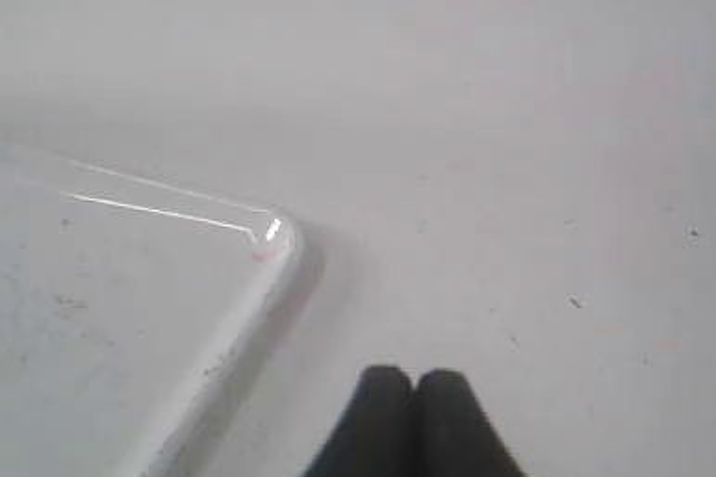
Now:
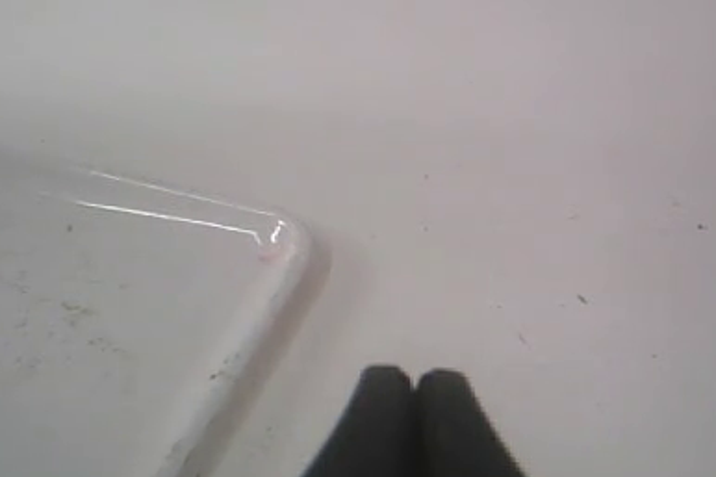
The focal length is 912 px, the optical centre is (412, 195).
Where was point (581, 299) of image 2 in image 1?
[574, 303]
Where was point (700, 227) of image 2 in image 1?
[693, 234]
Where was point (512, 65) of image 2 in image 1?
[510, 68]
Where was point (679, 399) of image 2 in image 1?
[670, 405]
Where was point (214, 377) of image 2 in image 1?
[206, 374]
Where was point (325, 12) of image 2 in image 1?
[324, 10]
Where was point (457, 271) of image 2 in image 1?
[451, 273]
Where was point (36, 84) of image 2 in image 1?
[32, 76]
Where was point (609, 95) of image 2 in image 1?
[605, 100]
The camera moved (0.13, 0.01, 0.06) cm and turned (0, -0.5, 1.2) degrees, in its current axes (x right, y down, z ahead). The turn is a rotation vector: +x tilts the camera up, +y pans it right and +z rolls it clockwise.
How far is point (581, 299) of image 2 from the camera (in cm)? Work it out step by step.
Same point in image 1: (574, 303)
Lens distortion: small
With the camera's turn undone = (574, 303) rotated by (0, 0.5, -1.2) degrees = (584, 300)
Parallax in x = 584 - 581 = 3 px, too small to triangulate
Depth: about 37.0 cm
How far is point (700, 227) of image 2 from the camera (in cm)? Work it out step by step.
Same point in image 1: (693, 234)
Lens distortion: small
With the camera's turn undone = (693, 234) rotated by (0, 0.5, -1.2) degrees = (702, 228)
Parallax in x = 702 - 700 = 2 px, too small to triangulate
Depth: about 41.1 cm
